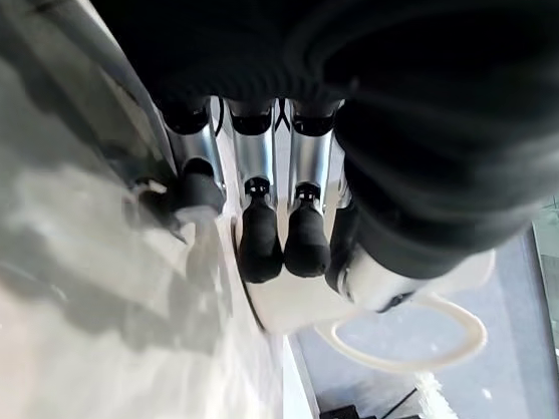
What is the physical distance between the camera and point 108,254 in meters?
0.086

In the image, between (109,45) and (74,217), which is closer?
(74,217)

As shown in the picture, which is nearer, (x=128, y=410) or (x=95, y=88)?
(x=128, y=410)

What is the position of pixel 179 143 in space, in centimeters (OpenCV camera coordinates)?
(-3.6, -2.3, 11.7)

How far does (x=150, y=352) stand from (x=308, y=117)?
96 millimetres

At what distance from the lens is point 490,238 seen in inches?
2.86

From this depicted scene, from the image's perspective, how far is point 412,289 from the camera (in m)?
0.106

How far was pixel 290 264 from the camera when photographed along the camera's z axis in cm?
13.1

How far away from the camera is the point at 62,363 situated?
0.062 m

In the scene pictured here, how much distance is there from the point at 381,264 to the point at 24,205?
93 mm

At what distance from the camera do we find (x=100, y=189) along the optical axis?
3.60 inches

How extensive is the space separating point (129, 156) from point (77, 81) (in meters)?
0.026

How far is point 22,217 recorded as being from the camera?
2.50 inches

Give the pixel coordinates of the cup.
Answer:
(298, 306)

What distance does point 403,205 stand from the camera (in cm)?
7.3

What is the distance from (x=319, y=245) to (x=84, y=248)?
0.084m

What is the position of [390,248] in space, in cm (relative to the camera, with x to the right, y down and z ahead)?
(3.2, 1.1, 8.8)

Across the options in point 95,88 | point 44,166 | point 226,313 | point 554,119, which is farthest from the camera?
point 226,313
